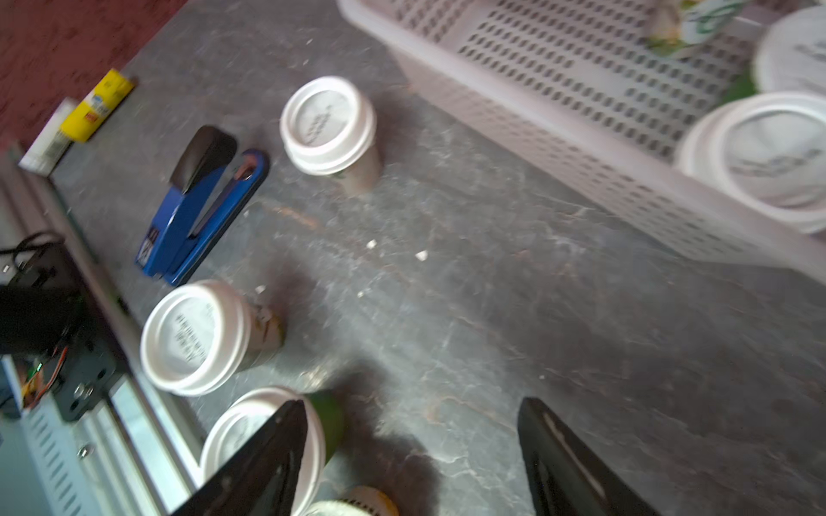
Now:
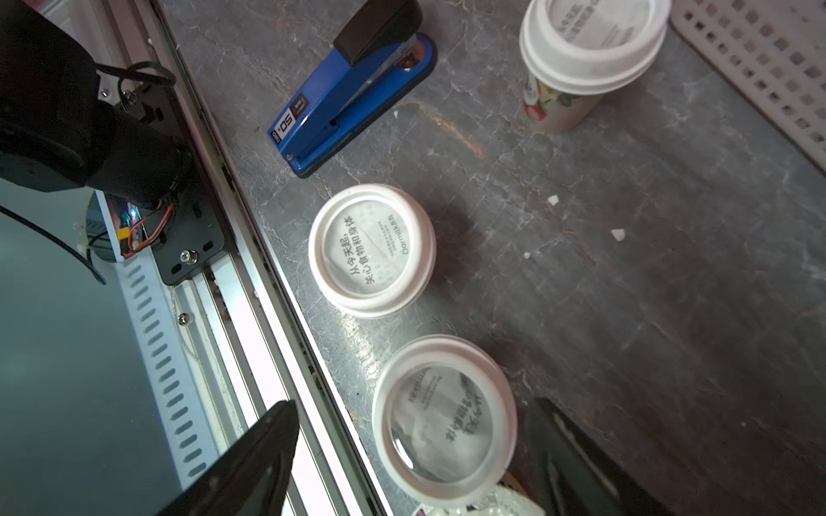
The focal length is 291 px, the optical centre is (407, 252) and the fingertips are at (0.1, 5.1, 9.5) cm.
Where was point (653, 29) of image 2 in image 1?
[354, 118]
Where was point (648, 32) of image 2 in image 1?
[352, 121]
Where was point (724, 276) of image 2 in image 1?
[500, 263]
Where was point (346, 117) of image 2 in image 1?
[204, 229]
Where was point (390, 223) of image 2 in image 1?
[209, 310]
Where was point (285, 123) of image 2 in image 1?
[145, 250]
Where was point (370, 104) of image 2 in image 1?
[222, 213]
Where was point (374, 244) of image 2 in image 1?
[203, 331]
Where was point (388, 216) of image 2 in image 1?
[206, 305]
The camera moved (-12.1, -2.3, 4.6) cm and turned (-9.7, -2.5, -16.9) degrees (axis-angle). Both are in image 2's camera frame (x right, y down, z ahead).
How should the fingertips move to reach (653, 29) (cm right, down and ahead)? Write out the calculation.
In image 1: (354, 118)
Lens distortion: small
With the camera's turn undone = (354, 118) rotated by (9.7, 2.5, 16.9) degrees = (415, 45)
Parallax in x = 415 − 653 = -238 px
Pixels from centre = 415 − 407 = 8 px
Depth = (focal length × move right − pixels from centre × move ahead) ÷ parallax = (291 × (-12.1) − 8 × 4.6) ÷ (-238) = (-3521.1 − 36.8) ÷ (-238) = -3557.9 ÷ (-238) = 14.9 cm
Right of the camera ≈ 12.7 cm
Down from the camera ≈ -10.7 cm
Offset = (right, down, depth) − fingertips = (12.7, -10.7, 14.9) − (0.1, 5.1, 9.5) = (12.6, -15.8, 5.4) cm
Between the fingers? no
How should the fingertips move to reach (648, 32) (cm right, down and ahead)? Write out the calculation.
In image 1: (352, 121)
Lens distortion: small
With the camera's turn undone = (352, 121) rotated by (9.7, 2.5, 16.9) degrees = (412, 48)
Parallax in x = 412 − 648 = -236 px
Pixels from centre = 412 − 407 = 5 px
Depth = (focal length × move right − pixels from centre × move ahead) ÷ parallax = (291 × (-12.1) − 5 × 4.6) ÷ (-236) = (-3521.1 − 23) ÷ (-236) = -3544.1 ÷ (-236) = 15.0 cm
Right of the camera ≈ 12.5 cm
Down from the camera ≈ -10.7 cm
Offset = (right, down, depth) − fingertips = (12.5, -10.7, 15.0) − (0.1, 5.1, 9.5) = (12.4, -15.8, 5.5) cm
Between the fingers? no
